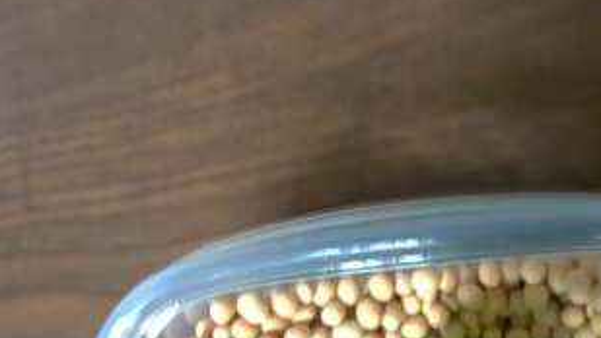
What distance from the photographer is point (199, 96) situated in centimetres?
23.4

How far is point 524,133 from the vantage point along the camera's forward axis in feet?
0.610

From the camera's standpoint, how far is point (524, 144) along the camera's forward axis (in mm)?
186

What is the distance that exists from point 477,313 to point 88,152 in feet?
0.539

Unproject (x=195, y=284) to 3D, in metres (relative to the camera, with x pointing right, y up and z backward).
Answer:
(-0.024, -0.027, -0.149)

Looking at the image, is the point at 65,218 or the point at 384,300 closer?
the point at 384,300

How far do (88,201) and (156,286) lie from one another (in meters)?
0.112

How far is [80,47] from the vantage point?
0.844 ft

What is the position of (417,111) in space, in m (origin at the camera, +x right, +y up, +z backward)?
(0.038, 0.018, -0.201)

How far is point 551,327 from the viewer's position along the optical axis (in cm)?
14.4

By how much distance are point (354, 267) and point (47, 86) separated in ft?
0.568

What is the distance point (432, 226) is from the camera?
0.128m

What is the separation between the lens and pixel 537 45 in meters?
0.187

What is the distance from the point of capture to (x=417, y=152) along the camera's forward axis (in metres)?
0.200

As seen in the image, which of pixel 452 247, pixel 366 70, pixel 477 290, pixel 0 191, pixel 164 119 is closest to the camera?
pixel 452 247

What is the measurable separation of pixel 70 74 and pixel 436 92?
0.468 ft

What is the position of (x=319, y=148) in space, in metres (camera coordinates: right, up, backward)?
(0.007, 0.007, -0.214)

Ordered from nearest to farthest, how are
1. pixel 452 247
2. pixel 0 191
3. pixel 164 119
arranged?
pixel 452 247 < pixel 164 119 < pixel 0 191

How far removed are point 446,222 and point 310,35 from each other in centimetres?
11.0

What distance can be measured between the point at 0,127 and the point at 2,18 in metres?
0.043

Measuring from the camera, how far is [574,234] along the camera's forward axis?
0.379ft

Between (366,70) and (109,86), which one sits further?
(109,86)

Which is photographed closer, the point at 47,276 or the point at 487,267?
the point at 487,267
